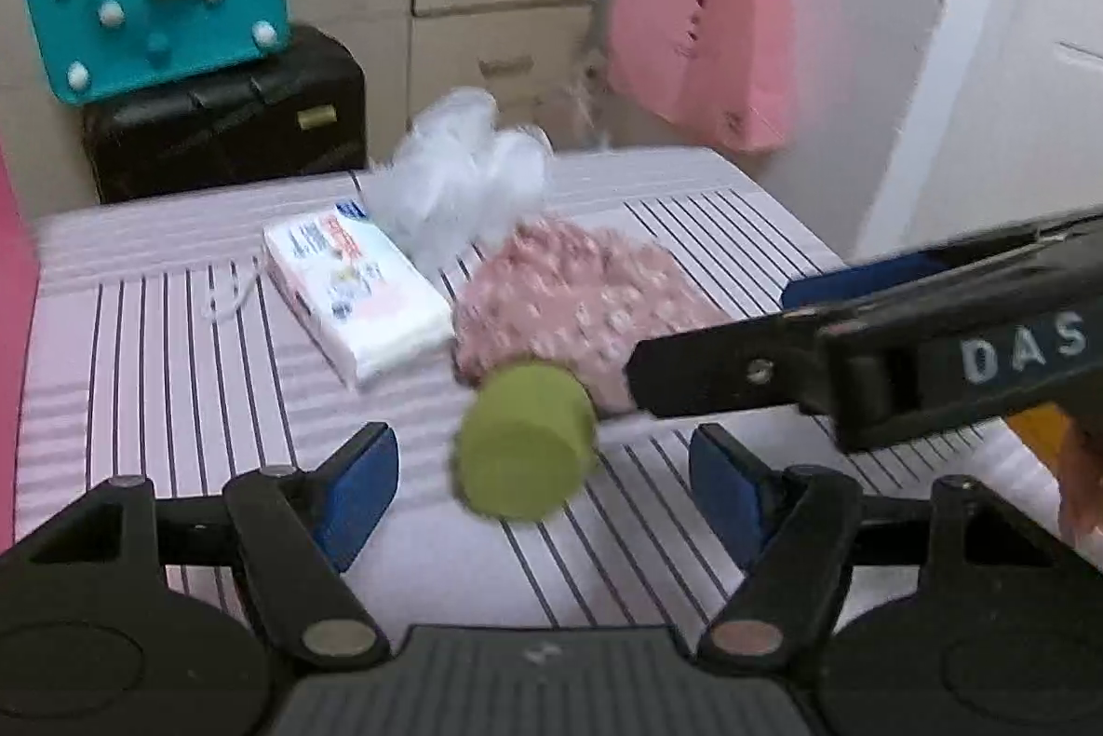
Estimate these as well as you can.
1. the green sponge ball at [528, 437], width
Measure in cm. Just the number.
3.9
